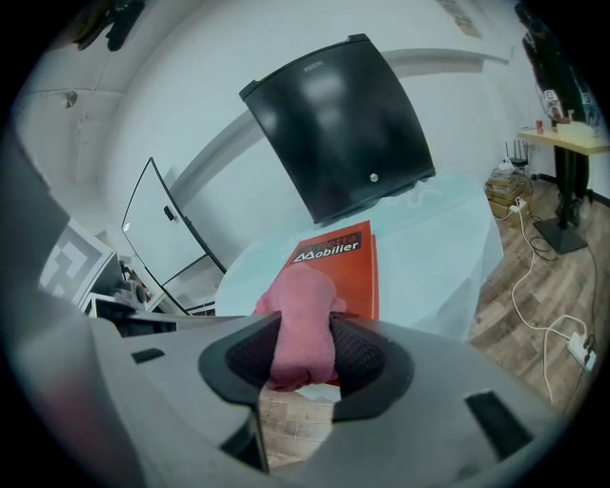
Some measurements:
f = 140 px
So how far away from us is point (355, 114) in this picture? A rough figure will do. Write numbers in words.
Two hundred seventy-seven millimetres

Could you check if point (272, 268) is closer to the camera than 900 millimetres? (Y/N)
Y

Please identify which of point (347, 349) and point (432, 223) is nearest the camera.
Point (347, 349)

Point (322, 175) is how far from point (347, 349)? A rough figure will do. Write numbers in words.
Three hundred seventy-eight millimetres

Range to point (322, 175)? A rough figure will do. Write numbers in words.
Three hundred sixty-three millimetres

How far does point (350, 209) lie from the point of view of this shot? A rough figure will do. Write numbers in words.
Three hundred ninety-six millimetres

